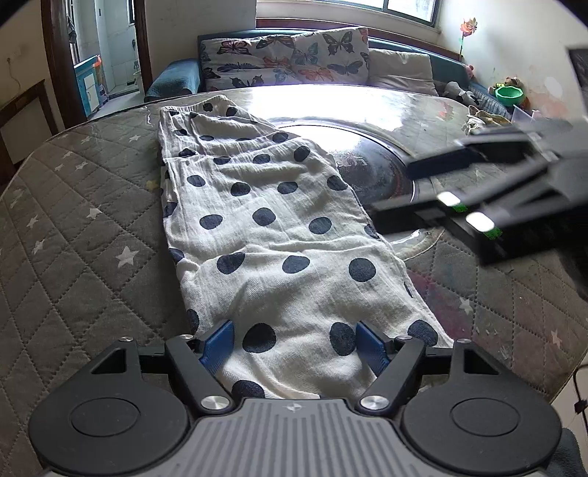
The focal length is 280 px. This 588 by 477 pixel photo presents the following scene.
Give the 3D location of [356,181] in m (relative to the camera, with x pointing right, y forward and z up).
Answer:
(0.072, 0.302, 0.089)

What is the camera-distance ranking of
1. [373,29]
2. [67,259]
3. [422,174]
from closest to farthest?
[422,174] < [67,259] < [373,29]

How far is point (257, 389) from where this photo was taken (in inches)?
4.69

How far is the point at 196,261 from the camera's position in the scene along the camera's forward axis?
0.18 metres

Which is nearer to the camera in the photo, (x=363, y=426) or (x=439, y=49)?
(x=363, y=426)

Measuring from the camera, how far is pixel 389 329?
14.9cm

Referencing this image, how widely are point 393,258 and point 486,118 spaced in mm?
595

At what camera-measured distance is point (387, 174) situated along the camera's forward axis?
0.32 meters

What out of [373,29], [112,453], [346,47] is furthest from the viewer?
[373,29]

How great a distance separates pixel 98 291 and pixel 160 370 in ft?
0.55

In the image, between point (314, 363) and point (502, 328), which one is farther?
point (502, 328)

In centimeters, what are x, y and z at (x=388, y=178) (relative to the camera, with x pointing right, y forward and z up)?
(11.8, 31.6, 10.0)

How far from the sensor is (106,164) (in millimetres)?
320

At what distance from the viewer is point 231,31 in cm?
136.2

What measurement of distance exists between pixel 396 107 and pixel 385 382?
604 millimetres

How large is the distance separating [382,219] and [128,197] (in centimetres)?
28.1

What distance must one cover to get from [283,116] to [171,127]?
192 mm

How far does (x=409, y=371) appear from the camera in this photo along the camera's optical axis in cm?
7.5

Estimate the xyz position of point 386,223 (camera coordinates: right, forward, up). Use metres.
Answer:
(0.045, 0.127, 0.017)

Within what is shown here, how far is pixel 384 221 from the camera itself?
0.13 m

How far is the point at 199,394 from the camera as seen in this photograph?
64 millimetres

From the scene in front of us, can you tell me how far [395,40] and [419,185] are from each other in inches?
96.85

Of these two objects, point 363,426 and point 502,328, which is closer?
point 363,426
